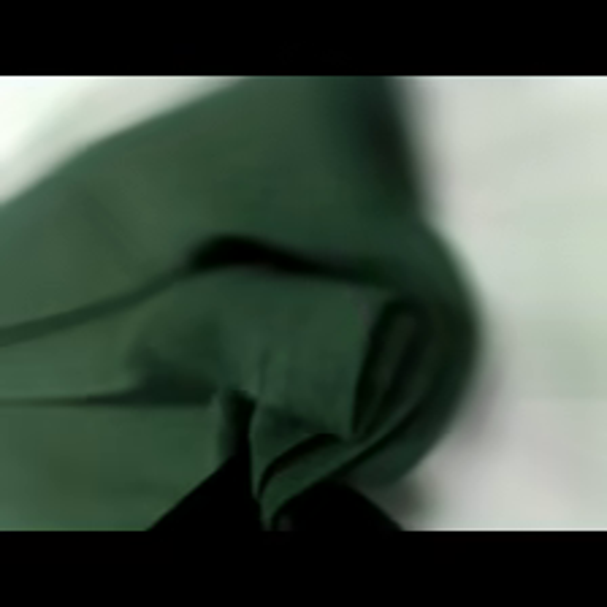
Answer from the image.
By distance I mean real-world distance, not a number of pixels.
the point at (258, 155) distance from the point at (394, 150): 0.040 m.
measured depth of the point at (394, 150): 0.144 m.
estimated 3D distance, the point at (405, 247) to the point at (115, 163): 0.098 m.
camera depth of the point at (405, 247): 0.149 m.
